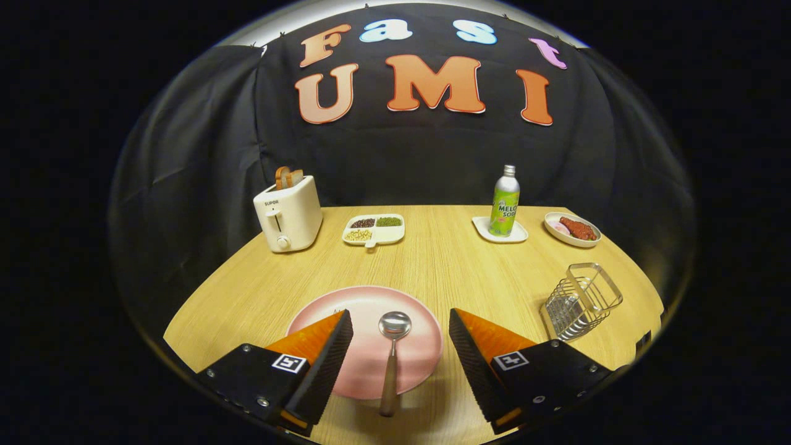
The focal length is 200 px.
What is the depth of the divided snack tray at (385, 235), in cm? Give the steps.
Actual size: about 15.7 cm
Edges: (343, 232), (404, 229)
Size in pixels = sqrt((404 - 343)^2 + (232 - 229)^2) = 61 px
Depth = focal length * actual size / size in pixels = 200 * 15.7 / 61 = 51.5 cm
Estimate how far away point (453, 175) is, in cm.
71.8
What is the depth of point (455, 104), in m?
0.556
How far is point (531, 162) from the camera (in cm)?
62.4
